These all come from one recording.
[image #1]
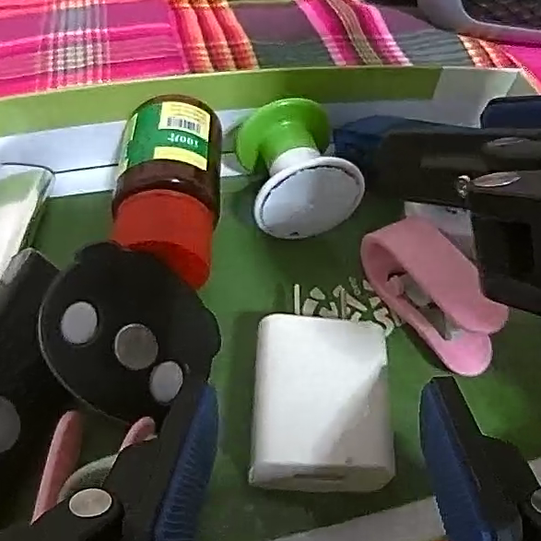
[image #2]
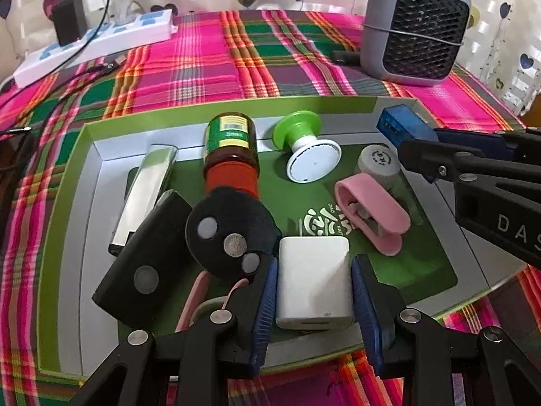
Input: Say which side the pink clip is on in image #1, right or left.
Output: right
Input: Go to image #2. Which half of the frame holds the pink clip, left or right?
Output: right
